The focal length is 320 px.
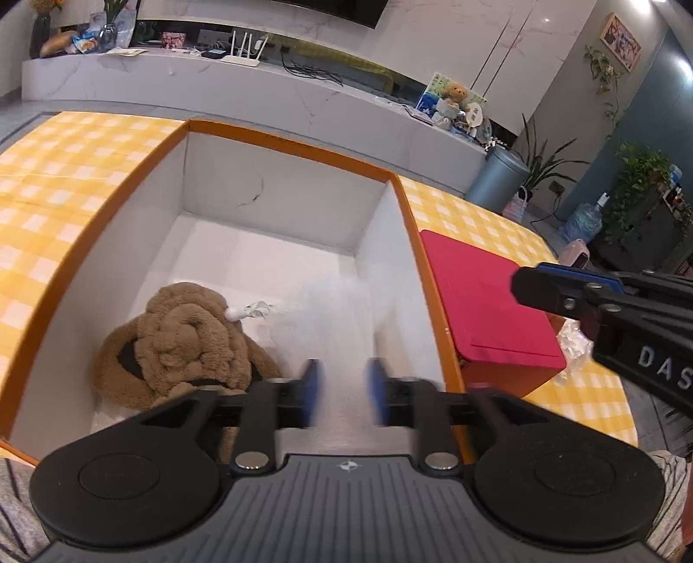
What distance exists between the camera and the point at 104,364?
0.156 meters

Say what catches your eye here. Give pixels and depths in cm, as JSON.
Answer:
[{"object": "open orange-rimmed box", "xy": [295, 143], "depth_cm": 27.7}]

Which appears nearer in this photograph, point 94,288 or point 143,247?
point 94,288

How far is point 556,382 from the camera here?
14.39 inches

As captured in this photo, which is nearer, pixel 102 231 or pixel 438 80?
pixel 102 231

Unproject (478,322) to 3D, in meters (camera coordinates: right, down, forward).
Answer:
(0.081, 0.020, 0.187)

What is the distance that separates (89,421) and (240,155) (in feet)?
0.855

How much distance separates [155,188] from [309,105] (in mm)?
1529

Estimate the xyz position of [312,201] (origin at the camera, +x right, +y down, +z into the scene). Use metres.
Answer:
(-0.035, -0.091, 0.319)

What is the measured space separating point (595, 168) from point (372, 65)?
1.986 m

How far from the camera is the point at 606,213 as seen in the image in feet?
7.020

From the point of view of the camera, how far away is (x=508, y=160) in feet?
5.021

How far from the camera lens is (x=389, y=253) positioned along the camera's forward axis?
0.271m

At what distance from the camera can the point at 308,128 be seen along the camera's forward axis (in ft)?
5.151

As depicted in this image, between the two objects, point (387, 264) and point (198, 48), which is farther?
point (198, 48)

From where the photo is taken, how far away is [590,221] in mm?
2099

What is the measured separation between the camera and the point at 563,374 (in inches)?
14.29

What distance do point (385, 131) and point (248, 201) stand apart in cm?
153.1
